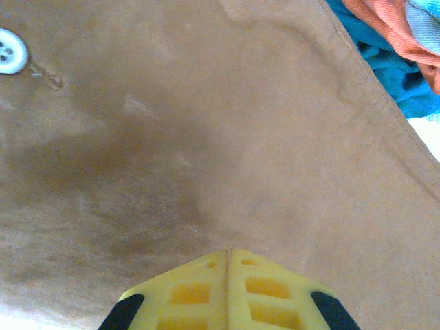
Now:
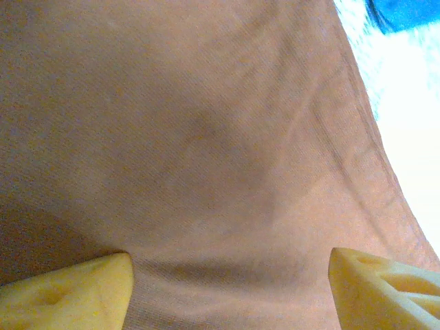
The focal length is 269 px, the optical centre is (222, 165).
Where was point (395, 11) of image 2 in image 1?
[403, 106]
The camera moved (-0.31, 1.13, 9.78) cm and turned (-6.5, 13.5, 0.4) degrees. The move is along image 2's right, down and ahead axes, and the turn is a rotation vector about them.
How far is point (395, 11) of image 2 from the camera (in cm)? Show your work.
Match in image 1: (403, 106)
Lens distortion: small
With the camera's turn undone = (403, 106) rotated by (6.5, -13.5, -0.4) degrees = (325, 81)
Shift in x = 325 − 395 = -70 px
Pixels from centre = 325 − 222 = 103 px
Depth = (focal length × move right − pixels from centre × move ahead) ÷ shift = (269 × (-0.31) − 103 × 9.78) ÷ (-70) = (-83.39 − 1007.34) ÷ (-70) = -1090.73 ÷ (-70) = 15.6 cm
